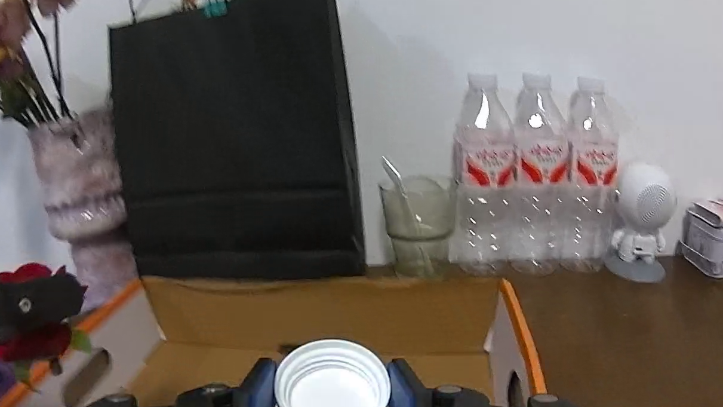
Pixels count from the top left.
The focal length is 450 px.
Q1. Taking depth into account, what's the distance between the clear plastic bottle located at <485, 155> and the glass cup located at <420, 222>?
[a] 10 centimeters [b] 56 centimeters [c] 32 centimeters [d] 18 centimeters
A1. [a]

